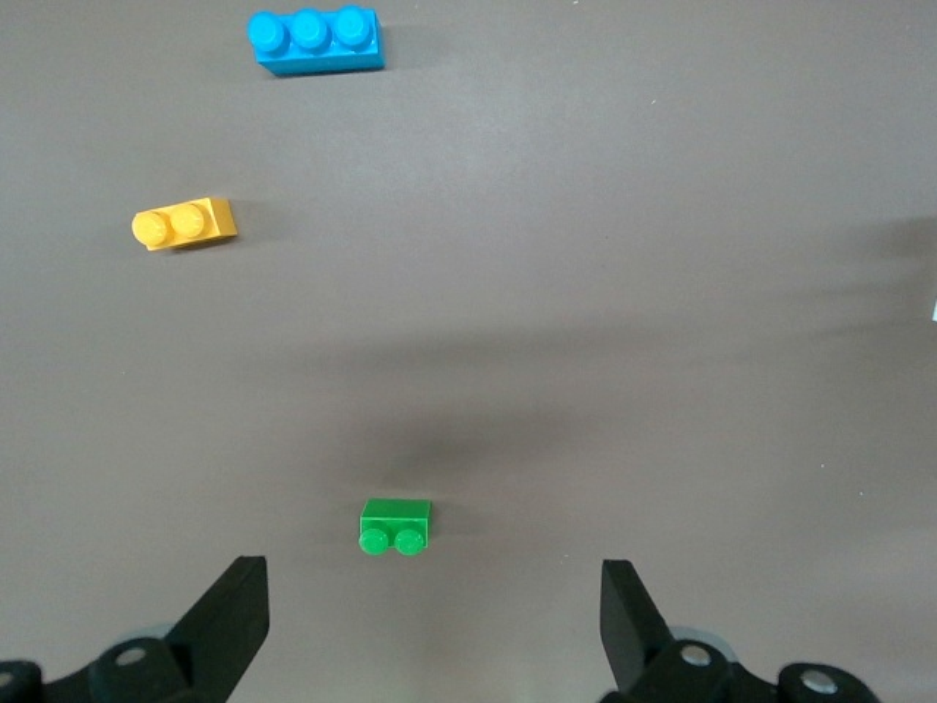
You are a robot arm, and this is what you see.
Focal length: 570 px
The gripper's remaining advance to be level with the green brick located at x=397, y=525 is 36 cm.
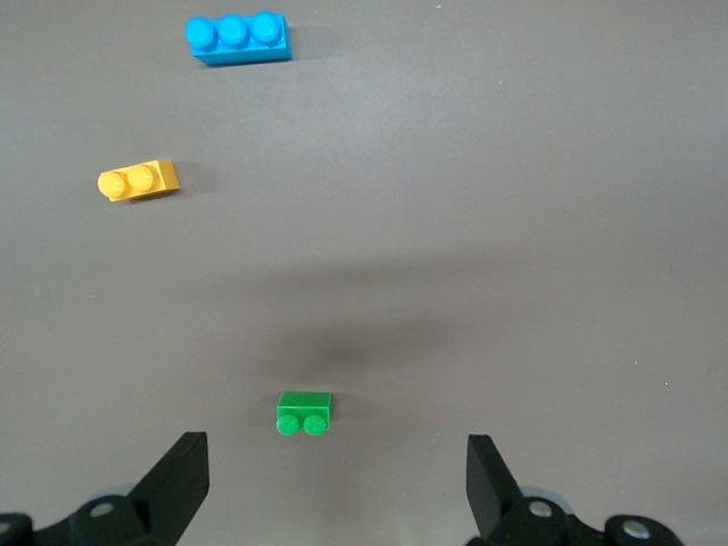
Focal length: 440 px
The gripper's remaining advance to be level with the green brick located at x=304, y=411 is 36 cm.
